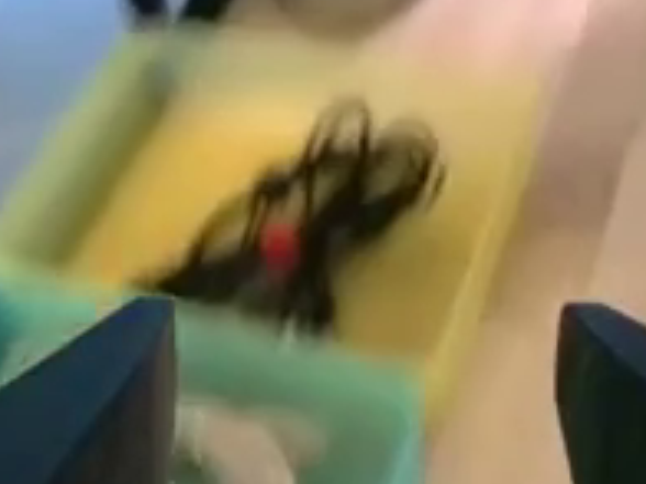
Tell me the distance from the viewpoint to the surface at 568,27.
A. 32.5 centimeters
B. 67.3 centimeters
B.
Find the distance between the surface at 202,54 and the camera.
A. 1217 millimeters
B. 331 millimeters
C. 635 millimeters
C.
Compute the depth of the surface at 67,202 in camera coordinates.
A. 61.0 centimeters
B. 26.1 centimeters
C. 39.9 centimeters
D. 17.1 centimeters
A.
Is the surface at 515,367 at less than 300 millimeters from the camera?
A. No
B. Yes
A.
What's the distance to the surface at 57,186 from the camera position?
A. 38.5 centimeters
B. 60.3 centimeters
B.
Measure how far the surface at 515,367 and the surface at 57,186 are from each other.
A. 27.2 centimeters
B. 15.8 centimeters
A.
